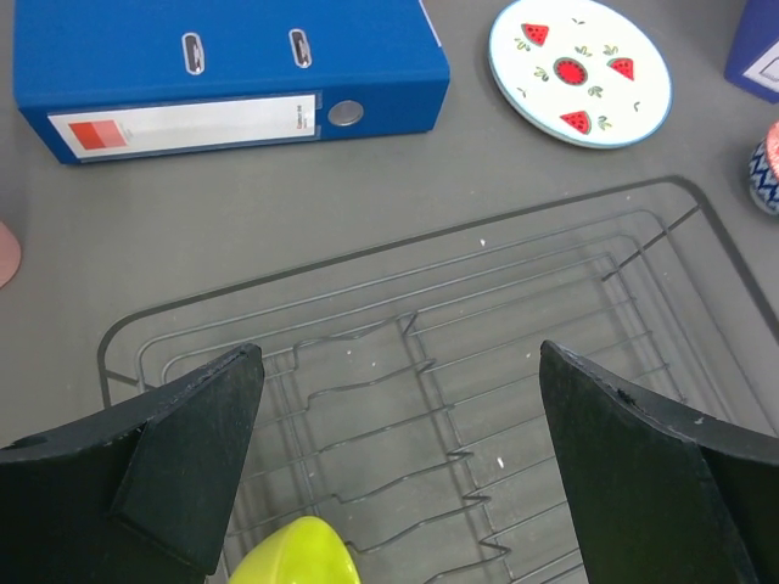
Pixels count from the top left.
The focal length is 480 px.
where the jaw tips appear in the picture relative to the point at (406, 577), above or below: above
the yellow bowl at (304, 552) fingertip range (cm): 17.0
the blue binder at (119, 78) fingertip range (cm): 31.8
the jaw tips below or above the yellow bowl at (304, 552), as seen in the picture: above
